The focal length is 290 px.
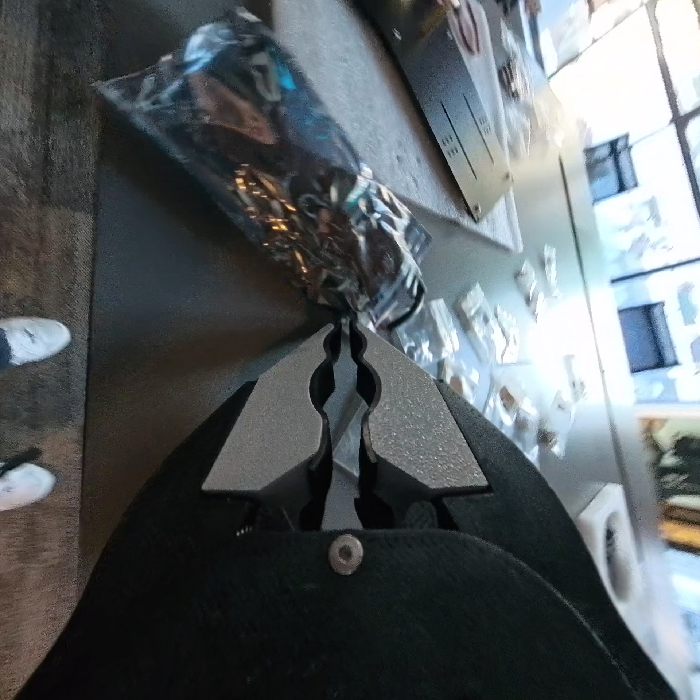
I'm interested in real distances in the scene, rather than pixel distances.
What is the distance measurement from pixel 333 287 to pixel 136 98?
0.099 metres

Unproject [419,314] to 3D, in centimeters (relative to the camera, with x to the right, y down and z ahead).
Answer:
(4.7, -2.4, 19.8)

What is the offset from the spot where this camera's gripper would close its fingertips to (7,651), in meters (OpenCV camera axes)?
(-0.820, 0.737, 0.552)

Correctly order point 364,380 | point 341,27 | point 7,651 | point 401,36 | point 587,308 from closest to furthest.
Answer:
point 364,380, point 341,27, point 401,36, point 587,308, point 7,651

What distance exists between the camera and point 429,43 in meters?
0.249

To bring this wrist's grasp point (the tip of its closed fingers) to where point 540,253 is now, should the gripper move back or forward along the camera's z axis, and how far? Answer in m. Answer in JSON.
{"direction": "forward", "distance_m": 0.214}

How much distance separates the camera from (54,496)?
800mm

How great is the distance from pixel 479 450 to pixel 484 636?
3.7 cm

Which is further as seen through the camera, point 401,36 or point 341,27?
point 401,36

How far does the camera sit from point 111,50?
0.369 ft

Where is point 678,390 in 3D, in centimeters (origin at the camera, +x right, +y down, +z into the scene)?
(284.1, 34.8, 253.9)

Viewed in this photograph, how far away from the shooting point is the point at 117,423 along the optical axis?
0.098 meters

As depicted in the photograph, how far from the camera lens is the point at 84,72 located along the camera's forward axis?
973mm

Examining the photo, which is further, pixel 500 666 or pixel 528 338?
pixel 528 338

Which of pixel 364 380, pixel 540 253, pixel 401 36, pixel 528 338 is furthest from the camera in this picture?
pixel 540 253

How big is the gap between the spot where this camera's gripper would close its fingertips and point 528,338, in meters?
0.241

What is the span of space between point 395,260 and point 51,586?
1.212 metres

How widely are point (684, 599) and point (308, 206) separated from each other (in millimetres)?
4350

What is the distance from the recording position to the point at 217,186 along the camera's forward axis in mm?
114

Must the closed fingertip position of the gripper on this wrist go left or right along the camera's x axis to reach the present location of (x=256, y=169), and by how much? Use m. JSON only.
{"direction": "left", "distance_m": 0.037}

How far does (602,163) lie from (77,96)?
2.935 meters

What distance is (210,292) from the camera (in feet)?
0.399

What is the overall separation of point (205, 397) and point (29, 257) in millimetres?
1162

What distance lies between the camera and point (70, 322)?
0.875m

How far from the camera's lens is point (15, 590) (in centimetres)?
73.5

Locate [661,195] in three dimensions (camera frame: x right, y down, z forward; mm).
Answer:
(2754, -1363, 2593)

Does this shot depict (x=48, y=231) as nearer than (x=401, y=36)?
No
